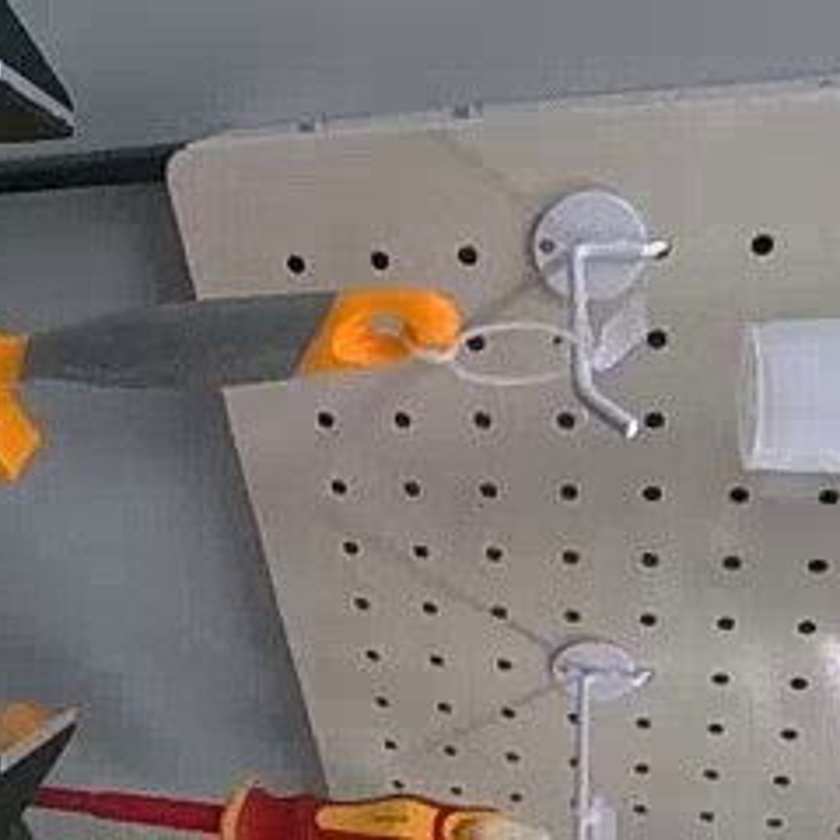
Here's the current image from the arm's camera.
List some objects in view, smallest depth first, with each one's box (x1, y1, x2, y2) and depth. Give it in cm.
white metal hook: [532, 189, 668, 438]; 22.0 cm
white metal hook: [550, 640, 654, 840]; 30.4 cm

